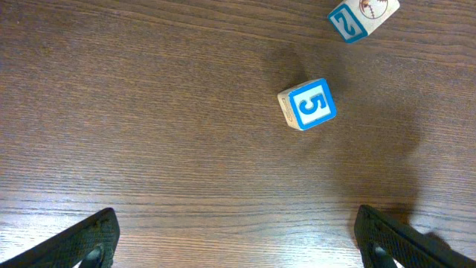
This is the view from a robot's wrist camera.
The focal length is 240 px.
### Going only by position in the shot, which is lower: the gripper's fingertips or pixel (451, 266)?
pixel (451, 266)

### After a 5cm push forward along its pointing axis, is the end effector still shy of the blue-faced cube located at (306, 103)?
yes

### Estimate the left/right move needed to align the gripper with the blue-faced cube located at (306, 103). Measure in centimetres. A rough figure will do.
right by 5cm

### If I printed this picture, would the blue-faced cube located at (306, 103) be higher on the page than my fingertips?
yes

